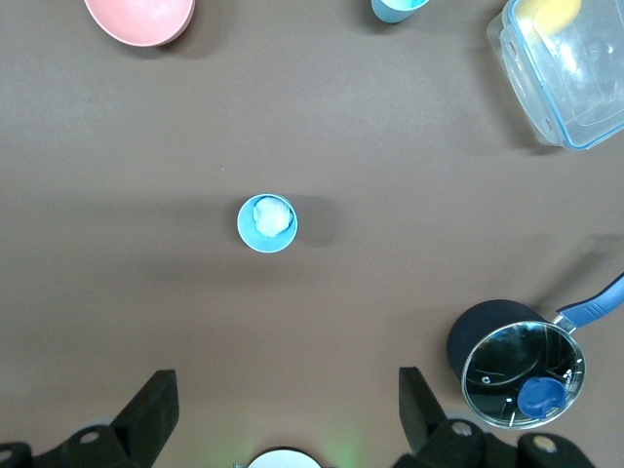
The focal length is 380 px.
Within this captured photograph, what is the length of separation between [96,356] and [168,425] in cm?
59.0

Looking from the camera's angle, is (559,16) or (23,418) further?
(23,418)

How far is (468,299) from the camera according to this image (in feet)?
1.944

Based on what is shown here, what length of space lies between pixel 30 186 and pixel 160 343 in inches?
12.16

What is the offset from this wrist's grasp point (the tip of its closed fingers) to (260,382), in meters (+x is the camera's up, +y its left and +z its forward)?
(-0.188, 0.079, 0.469)

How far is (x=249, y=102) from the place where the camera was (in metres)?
0.525

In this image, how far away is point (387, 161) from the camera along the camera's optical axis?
1.778ft

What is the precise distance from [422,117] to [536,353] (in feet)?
1.303

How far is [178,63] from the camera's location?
1.686 feet

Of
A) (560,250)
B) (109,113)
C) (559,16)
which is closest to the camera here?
(559,16)

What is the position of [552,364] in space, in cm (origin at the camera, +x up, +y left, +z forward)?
(-19.4, -35.9, 56.4)

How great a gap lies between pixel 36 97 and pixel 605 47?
2.454ft

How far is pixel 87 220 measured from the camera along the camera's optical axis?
56.9 cm

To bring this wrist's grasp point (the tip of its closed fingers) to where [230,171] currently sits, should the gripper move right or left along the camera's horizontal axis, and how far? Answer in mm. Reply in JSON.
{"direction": "left", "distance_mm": 111}

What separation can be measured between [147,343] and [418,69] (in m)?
0.590

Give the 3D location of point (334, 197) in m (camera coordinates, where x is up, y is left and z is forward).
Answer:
(0.056, -0.030, 0.556)

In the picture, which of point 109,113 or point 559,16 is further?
point 109,113

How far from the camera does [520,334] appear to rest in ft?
1.805

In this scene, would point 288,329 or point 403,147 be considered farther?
point 288,329

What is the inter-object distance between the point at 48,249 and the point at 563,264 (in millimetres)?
797

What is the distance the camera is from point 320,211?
56.1cm

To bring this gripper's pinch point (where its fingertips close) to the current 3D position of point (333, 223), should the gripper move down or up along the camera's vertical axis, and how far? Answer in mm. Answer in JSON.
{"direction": "up", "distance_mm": 77}

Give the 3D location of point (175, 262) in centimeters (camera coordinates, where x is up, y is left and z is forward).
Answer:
(-4.2, 21.6, 58.4)

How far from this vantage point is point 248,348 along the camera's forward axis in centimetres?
61.7

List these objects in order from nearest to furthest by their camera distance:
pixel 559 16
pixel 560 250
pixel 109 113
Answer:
pixel 559 16 < pixel 109 113 < pixel 560 250

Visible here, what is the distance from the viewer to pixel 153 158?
0.545m

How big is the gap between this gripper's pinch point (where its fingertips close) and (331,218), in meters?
0.411
